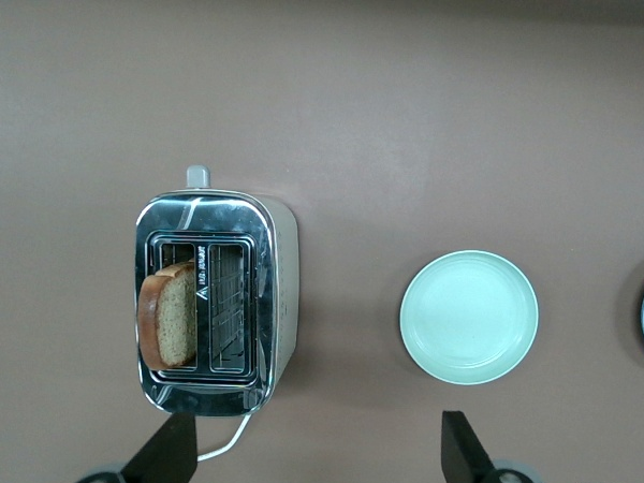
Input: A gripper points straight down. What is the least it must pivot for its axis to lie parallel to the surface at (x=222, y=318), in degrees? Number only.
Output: 18
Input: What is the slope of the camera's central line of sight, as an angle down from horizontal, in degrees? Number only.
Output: 84
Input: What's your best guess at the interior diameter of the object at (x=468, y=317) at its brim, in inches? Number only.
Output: 7.3
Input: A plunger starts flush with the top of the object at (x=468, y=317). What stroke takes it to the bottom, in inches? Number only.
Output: 0.5
